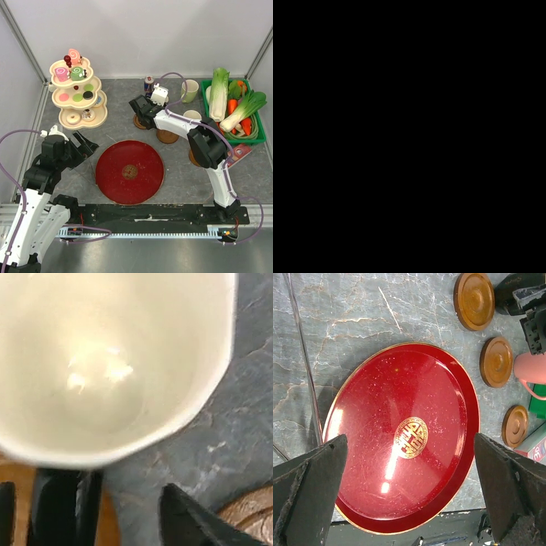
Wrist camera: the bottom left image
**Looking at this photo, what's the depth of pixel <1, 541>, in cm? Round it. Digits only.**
12

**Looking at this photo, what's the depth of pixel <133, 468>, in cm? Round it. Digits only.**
22

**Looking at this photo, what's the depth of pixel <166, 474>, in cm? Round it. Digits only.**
21

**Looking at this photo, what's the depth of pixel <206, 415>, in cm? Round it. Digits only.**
22

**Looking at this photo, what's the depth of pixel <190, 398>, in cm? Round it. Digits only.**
11

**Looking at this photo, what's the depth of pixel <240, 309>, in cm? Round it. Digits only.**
23

